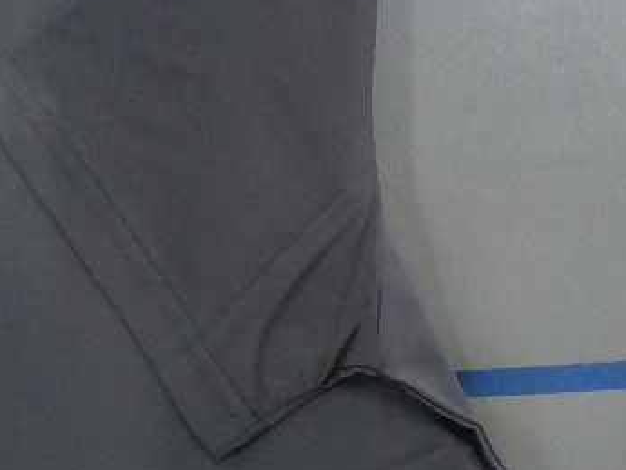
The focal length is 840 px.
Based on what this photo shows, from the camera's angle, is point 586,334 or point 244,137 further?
point 244,137

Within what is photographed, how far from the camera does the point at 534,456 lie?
28.7 centimetres

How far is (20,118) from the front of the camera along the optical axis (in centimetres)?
33.5

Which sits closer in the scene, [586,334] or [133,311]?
[586,334]

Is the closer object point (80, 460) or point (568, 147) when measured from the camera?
point (568, 147)

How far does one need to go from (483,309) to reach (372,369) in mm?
45

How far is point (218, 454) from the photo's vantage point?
30.8cm

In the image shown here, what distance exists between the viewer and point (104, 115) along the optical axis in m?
0.328

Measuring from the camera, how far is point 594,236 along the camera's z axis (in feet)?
0.945

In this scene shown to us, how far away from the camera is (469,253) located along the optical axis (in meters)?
0.297

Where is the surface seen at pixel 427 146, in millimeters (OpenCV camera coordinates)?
(41, -32, 303)

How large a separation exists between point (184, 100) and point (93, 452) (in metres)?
0.136

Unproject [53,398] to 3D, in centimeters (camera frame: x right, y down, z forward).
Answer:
(-9.7, 6.2, 32.3)

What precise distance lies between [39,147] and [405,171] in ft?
0.464

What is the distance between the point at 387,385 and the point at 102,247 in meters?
0.119

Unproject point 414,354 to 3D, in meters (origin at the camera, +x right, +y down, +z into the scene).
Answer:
(0.036, 0.043, 0.295)

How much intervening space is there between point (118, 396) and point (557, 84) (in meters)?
0.197

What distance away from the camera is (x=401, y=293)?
11.73 inches

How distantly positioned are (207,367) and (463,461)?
0.099 m

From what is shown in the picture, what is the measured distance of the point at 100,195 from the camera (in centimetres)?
32.5

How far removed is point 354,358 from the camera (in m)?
0.299
